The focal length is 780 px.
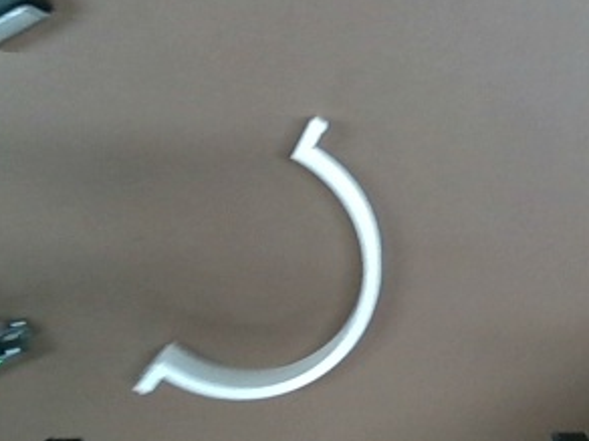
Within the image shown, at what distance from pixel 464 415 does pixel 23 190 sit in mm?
303

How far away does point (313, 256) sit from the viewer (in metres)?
0.48

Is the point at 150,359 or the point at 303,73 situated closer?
the point at 303,73

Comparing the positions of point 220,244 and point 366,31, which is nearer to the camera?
point 366,31

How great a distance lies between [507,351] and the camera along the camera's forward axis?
1.575 ft

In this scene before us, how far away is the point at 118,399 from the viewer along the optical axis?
1.665ft

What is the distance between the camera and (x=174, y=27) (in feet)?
1.50

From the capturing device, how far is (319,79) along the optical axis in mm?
457

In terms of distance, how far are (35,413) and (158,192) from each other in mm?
162

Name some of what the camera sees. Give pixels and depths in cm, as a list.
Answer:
- white curved plastic strip (370, 282): 46.5 cm

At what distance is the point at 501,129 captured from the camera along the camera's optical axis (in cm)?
45.4

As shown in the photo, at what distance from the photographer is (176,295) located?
0.49 metres

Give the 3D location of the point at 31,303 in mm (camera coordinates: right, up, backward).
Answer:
(-159, -49, -500)

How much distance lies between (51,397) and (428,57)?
0.31 metres

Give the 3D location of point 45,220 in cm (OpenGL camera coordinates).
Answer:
(-14.9, 0.1, -48.8)

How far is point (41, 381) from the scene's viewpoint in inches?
20.05

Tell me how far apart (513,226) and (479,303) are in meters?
0.05
